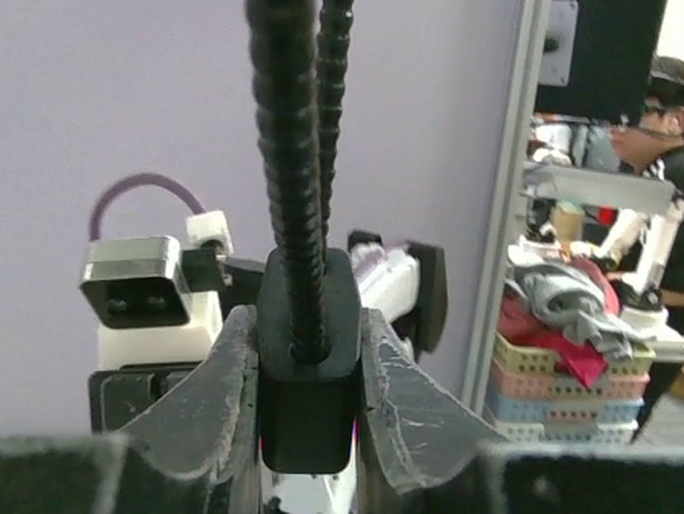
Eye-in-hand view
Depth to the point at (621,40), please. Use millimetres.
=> 865 mm.
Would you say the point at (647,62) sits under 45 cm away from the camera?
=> Nope.
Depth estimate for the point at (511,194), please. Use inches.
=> 32.0 in.
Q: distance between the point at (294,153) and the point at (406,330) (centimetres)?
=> 56.6 cm.
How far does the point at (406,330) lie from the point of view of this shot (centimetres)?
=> 62.7 cm.
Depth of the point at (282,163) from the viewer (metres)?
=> 0.072 m.
